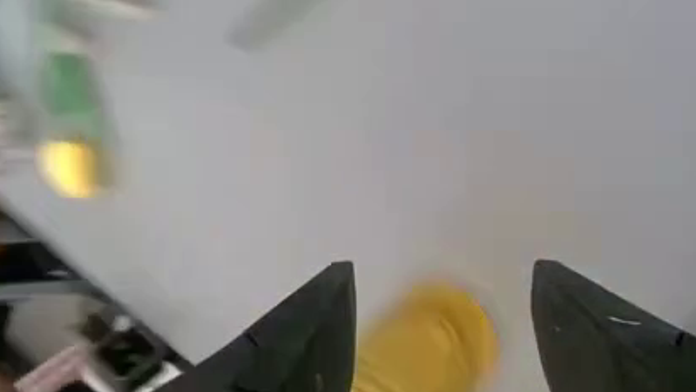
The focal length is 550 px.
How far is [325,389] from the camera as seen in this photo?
0.255 ft

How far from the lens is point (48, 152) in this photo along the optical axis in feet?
1.456

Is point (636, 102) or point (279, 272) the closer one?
point (636, 102)

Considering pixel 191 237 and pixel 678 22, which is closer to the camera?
pixel 678 22

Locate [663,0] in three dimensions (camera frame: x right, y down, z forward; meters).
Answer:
(0.108, -0.067, 0.178)

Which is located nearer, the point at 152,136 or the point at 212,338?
the point at 152,136

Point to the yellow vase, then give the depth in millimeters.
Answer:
[411, 379], 254 millimeters

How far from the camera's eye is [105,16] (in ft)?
1.190

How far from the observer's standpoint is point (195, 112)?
0.351 metres

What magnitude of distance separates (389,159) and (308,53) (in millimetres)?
68

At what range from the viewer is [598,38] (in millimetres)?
195

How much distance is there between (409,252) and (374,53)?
4.22 inches

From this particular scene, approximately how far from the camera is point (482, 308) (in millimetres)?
281

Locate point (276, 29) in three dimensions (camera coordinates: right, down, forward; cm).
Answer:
(-3.6, -8.6, 28.5)

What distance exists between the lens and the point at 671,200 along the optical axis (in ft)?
0.665

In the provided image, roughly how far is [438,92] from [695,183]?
0.111 m

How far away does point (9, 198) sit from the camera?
0.583 meters

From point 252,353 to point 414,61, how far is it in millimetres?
199
